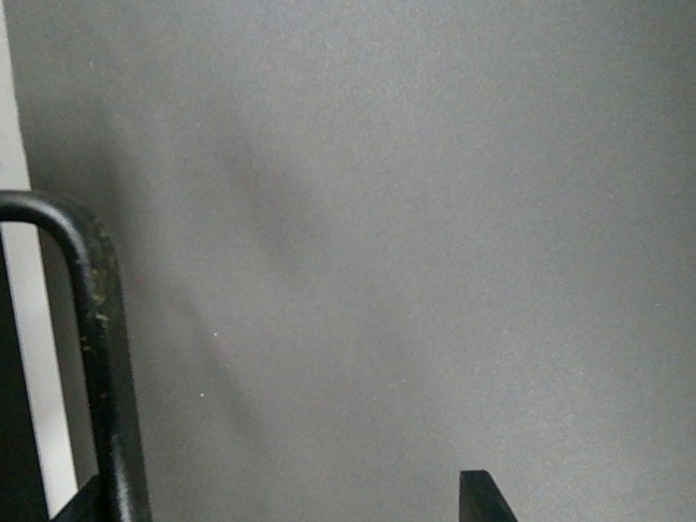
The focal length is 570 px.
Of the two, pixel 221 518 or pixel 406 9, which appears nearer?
pixel 406 9

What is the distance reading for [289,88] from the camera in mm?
265

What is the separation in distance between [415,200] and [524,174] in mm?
52

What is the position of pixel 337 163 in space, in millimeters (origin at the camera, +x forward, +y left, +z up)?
(269, 5, 45)

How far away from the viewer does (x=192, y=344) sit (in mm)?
279

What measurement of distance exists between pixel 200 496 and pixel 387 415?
0.107 metres

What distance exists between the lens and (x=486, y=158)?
0.269 meters

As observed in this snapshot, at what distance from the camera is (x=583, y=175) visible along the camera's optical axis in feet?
0.885

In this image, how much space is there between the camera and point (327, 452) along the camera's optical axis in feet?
0.937

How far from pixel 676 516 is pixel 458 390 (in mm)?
133

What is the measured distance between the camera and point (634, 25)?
0.860 feet

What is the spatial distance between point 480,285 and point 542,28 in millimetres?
119

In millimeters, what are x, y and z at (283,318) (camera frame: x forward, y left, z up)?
(278, 32, -28)

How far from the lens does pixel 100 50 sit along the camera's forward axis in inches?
10.37

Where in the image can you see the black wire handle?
(106, 377)

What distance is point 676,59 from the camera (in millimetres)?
264

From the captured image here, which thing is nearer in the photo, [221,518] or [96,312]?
[96,312]
